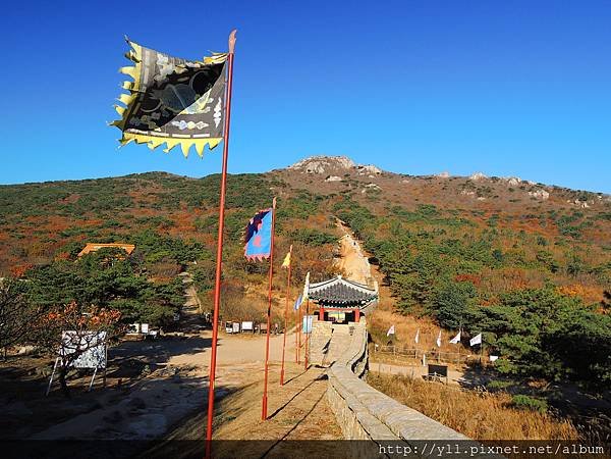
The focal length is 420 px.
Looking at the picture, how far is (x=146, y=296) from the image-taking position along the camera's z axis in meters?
26.8

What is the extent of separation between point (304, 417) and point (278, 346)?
18238 mm

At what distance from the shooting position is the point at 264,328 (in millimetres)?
34156

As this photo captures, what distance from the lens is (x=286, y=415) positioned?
10.8 m

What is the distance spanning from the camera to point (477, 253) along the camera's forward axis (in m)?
50.3

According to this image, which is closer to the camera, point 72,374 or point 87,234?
point 72,374

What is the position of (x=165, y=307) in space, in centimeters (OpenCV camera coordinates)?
(-979, 544, 2962)

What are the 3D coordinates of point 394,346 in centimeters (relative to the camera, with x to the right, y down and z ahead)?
(620, 812, 2952)

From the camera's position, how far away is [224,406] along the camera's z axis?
14.6 m

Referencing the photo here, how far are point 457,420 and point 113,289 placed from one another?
21.5m

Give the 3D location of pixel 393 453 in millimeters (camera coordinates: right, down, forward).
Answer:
(1046, 2655, 5035)

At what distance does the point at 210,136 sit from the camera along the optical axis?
5402 mm

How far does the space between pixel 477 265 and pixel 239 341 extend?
2756cm

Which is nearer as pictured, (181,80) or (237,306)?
(181,80)

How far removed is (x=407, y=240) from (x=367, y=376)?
39.9m

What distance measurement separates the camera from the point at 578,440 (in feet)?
26.9

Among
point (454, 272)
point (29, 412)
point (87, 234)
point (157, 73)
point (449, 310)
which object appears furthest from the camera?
point (87, 234)

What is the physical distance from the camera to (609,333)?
14.2 metres

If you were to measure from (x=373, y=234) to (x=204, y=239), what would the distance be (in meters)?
24.4

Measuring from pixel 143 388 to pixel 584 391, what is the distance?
675 inches

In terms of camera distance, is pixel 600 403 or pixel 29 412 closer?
pixel 29 412

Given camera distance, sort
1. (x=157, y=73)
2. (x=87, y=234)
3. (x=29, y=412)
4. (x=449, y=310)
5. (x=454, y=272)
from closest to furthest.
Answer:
(x=157, y=73) < (x=29, y=412) < (x=449, y=310) < (x=454, y=272) < (x=87, y=234)

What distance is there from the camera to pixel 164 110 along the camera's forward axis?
5.29 metres
